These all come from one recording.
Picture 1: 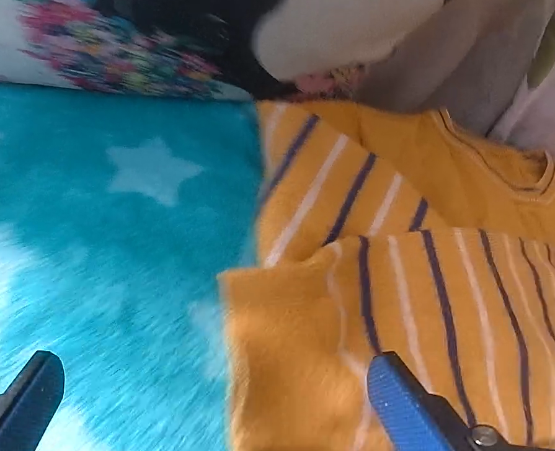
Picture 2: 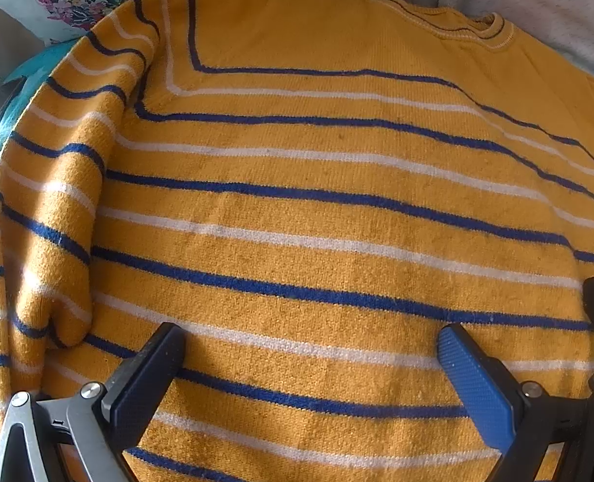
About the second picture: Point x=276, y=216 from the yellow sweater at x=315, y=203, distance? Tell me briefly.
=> Straight-line distance, point x=276, y=216 to the yellow sweater at x=315, y=203: 1.7 cm.
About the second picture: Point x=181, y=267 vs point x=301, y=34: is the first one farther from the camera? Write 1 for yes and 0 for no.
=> 0
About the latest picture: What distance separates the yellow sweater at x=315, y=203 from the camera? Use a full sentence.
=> Looking through the camera, the yellow sweater at x=315, y=203 is about 12.0 cm away.
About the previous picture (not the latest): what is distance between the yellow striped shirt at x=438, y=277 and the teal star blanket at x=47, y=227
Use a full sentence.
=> Measured in 3D, the distance from the yellow striped shirt at x=438, y=277 to the teal star blanket at x=47, y=227 is 20.7 cm.
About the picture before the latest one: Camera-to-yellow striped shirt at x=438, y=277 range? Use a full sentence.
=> The camera is separated from the yellow striped shirt at x=438, y=277 by 17.8 cm.
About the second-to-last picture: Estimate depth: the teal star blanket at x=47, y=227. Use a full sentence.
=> The depth of the teal star blanket at x=47, y=227 is 18.1 cm.
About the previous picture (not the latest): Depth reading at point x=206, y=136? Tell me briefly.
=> The camera is separated from point x=206, y=136 by 24.0 cm.
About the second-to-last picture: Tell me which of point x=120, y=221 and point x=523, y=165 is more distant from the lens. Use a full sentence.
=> Checking point x=120, y=221 against point x=523, y=165, the farther from the camera turns out to be point x=523, y=165.
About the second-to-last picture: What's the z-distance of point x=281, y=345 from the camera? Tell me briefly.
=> Point x=281, y=345 appears at a camera distance of 15.0 cm.
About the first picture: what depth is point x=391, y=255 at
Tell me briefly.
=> Point x=391, y=255 is at a depth of 18.1 cm.
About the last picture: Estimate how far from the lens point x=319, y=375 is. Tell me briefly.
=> Point x=319, y=375 has a depth from the camera of 9.7 cm.
